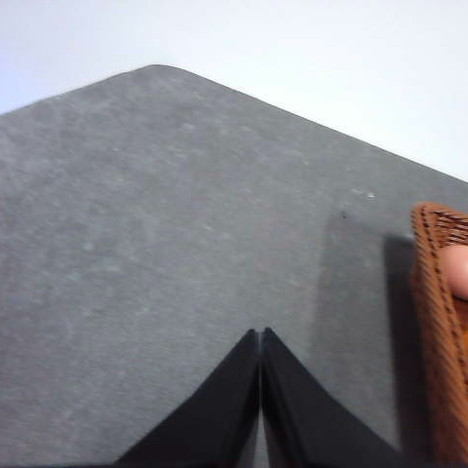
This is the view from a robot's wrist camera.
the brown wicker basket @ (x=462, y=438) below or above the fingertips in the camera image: Below
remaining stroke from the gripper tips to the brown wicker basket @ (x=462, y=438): 4.9 cm
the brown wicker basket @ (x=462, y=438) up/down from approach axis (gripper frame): Down by 8.3 cm
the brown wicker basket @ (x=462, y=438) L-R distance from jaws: Right by 8.9 cm
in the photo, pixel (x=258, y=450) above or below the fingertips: Below
